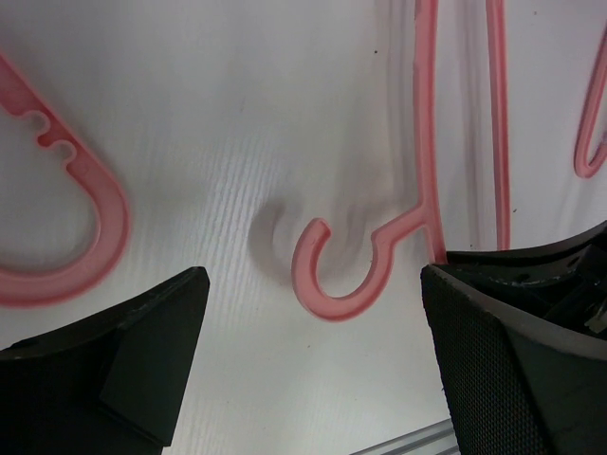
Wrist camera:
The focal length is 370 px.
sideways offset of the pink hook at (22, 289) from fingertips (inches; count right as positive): -5
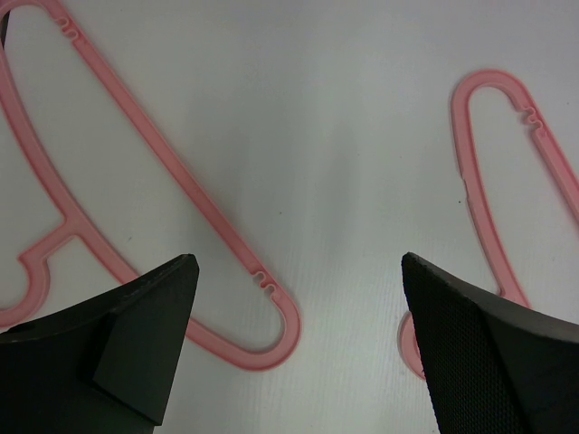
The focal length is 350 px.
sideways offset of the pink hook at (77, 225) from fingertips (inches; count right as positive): -8
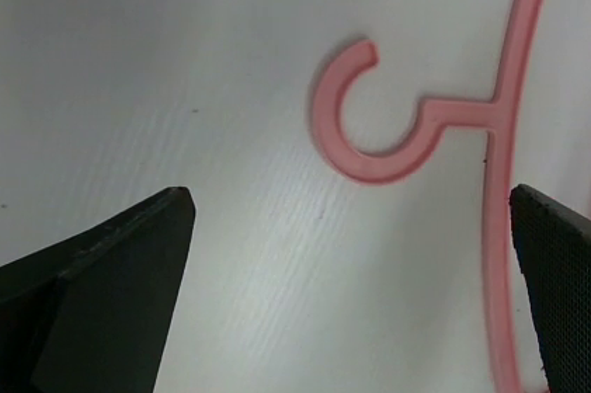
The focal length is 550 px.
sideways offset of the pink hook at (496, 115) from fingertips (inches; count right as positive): +3
